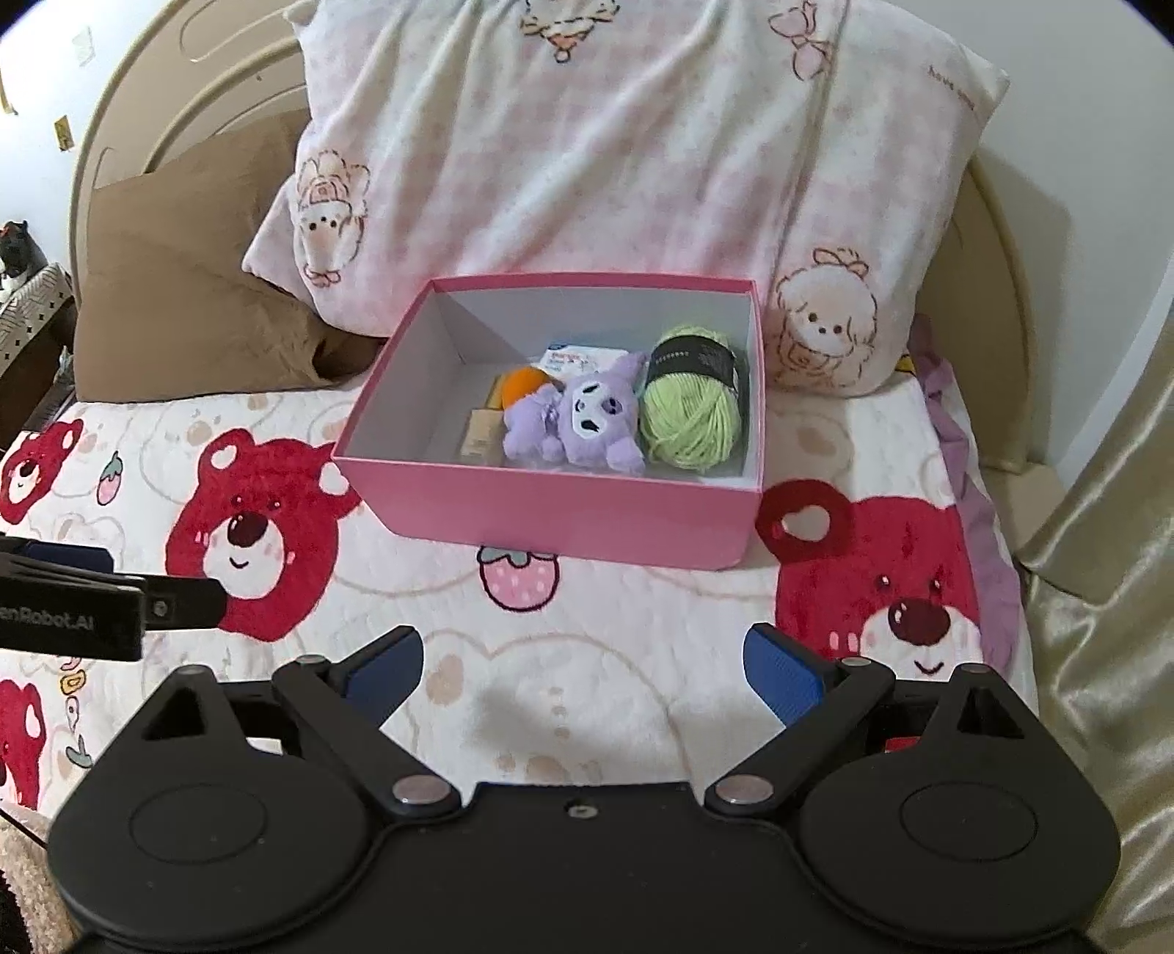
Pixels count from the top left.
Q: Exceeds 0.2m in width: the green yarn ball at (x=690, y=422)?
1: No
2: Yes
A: 1
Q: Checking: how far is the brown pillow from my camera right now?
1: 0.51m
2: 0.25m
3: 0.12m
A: 1
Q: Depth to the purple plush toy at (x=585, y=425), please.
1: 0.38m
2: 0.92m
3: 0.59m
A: 1
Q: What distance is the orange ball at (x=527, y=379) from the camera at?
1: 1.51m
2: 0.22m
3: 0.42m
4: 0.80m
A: 3
